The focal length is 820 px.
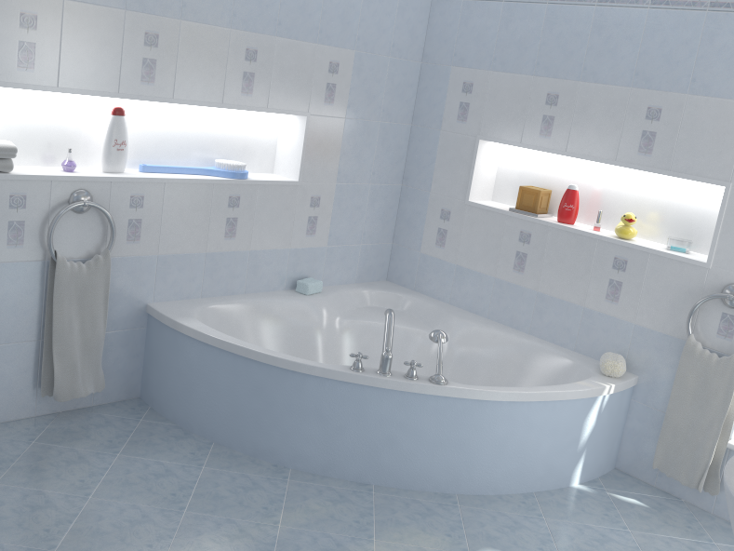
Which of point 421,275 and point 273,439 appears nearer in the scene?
point 273,439

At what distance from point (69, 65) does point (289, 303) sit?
154 centimetres

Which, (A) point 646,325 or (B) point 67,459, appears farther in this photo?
(A) point 646,325

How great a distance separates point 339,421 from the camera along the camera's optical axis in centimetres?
322

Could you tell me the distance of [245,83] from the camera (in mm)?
3658

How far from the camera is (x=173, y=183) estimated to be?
11.6ft

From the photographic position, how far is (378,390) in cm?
318

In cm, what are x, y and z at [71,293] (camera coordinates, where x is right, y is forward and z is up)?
(-118, 326, -7)

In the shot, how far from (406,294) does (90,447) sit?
191 centimetres

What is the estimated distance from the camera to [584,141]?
3.79 m

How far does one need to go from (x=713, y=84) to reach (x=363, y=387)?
1869 mm

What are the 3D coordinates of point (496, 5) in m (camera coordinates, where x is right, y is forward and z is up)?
(0.64, 4.08, 1.33)

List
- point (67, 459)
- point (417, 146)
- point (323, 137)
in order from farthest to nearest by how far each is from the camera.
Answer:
point (417, 146)
point (323, 137)
point (67, 459)

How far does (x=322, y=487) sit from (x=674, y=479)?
1500mm

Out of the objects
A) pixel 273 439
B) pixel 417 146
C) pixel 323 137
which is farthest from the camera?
pixel 417 146

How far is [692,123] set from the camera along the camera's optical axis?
3.45 m

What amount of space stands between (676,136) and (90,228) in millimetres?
2458

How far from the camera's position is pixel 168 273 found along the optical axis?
12.0 feet

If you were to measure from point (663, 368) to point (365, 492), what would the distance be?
1.41 meters

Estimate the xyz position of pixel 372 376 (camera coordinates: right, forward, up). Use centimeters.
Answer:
(2, 316, -38)

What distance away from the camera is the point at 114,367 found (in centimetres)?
358

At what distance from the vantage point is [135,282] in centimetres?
353

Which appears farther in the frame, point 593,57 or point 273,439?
point 593,57
